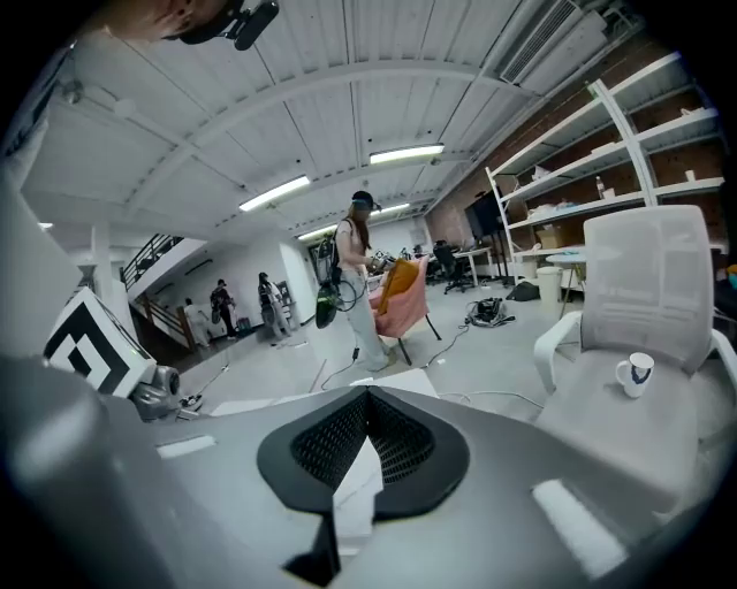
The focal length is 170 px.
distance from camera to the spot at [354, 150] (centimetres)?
Its depth is about 231.7 centimetres.

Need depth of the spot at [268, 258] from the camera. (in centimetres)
About 422.6 centimetres.

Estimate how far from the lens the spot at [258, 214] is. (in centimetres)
About 327.1 centimetres.

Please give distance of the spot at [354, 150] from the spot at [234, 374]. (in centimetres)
Looks like 397.4 centimetres.

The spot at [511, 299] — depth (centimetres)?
The depth is 199.0 centimetres.

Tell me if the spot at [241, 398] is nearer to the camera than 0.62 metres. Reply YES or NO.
NO

